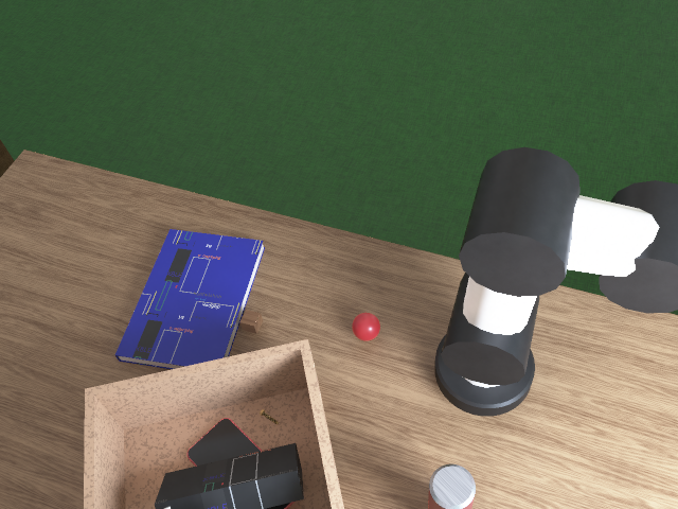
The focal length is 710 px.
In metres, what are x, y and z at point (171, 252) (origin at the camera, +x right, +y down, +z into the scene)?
(-0.280, -0.003, 1.192)

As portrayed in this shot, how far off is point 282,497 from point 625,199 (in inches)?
21.80

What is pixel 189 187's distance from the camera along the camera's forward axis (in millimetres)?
2277

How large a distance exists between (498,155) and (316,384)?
37.5 cm

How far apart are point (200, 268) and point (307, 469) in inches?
14.93

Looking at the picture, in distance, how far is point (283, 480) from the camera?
0.885 metres

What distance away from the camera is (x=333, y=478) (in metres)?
0.846

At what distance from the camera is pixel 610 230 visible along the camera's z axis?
0.753 meters

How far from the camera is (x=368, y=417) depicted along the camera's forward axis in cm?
101.4

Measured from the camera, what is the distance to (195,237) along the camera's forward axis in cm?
120.8

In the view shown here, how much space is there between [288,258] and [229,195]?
1.100 metres

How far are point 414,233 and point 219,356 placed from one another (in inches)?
44.16

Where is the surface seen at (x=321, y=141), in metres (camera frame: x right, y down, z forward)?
(-0.058, -0.372, 2.348)

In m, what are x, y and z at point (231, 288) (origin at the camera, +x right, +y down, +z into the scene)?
(-0.172, 0.055, 1.139)

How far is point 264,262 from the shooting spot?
1.189 m

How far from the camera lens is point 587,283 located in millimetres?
1945

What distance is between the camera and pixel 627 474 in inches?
36.86

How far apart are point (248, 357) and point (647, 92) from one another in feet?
6.368
